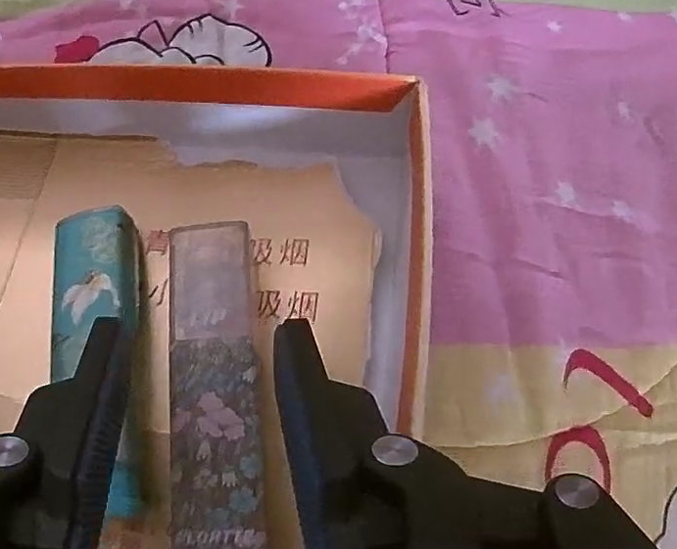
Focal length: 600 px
Is point x=606, y=442 nearer the camera than point x=479, y=148 is?
yes
I want to know how far point x=314, y=182 is from the camera. Give it in centimeters. Just the number.
16.5
Distance of point x=348, y=326 from the lens in centimeters? Just the number.
15.0
Distance of point x=402, y=251 from the lens in centimeters? Just the number.
14.7
So is point x=518, y=239 further from the camera than 10 centimetres, would you say?
yes
Depth to point x=644, y=308, please. Give it in centimeters. Just the number.
15.9
